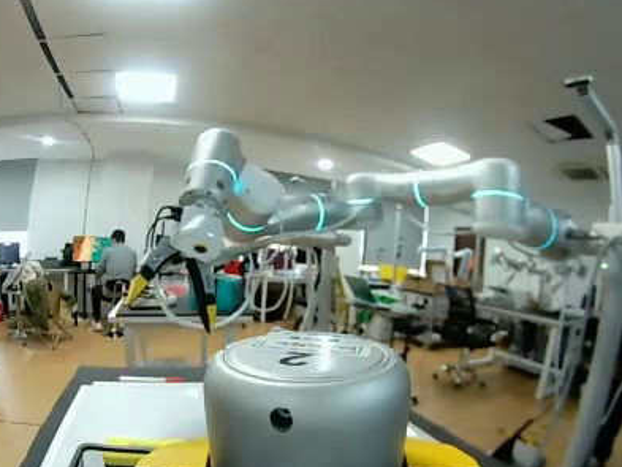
1. What's the distance from my viewpoint to the spot at pixel (121, 49)?
2.11 m
2. So how far away from us is the spot at pixel (382, 198) in this picture?
0.83 m
3. camera to the spot at pixel (417, 299) distance pls
4.30 m
4. Taking 2 m as the threshold, is the spot at pixel (448, 341) beyond it from the camera?
Yep
5. Range to the spot at pixel (386, 282)?
5.05 m
